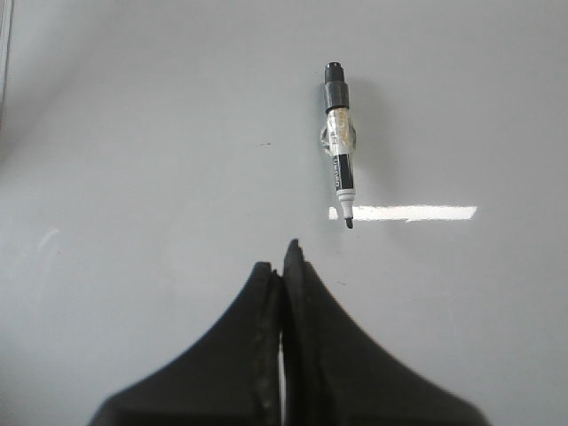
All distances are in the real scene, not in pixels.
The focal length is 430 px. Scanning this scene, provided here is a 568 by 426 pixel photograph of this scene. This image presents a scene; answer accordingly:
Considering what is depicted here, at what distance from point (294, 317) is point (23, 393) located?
351 mm

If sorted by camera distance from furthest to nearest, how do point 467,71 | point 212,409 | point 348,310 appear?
1. point 467,71
2. point 348,310
3. point 212,409

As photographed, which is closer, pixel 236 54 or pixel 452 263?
pixel 452 263

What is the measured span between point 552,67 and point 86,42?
405mm

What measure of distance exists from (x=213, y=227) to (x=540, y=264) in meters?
0.266

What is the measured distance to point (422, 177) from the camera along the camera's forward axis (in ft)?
1.195

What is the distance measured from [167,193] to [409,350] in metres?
0.234

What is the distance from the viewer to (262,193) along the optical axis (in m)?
0.367

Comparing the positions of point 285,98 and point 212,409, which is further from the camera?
point 285,98

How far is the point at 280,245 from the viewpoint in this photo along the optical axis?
1.182 feet

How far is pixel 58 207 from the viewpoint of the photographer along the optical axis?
14.57 inches

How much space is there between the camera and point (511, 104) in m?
0.370

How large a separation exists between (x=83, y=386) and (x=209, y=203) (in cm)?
17.4

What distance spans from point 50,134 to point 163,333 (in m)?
0.196

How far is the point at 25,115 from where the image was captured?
0.382 meters

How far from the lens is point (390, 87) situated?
376mm

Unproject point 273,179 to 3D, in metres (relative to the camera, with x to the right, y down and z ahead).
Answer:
(-0.009, -0.011, 0.369)

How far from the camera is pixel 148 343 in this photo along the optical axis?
352mm

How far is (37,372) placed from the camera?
1.150 feet

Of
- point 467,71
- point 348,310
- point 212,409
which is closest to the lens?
point 212,409

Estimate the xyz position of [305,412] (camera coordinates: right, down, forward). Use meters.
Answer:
(0.004, 0.038, 0.075)

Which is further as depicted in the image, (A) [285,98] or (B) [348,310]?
(A) [285,98]

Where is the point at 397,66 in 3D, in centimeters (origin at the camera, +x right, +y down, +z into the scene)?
(9.7, -11.0, 37.8)
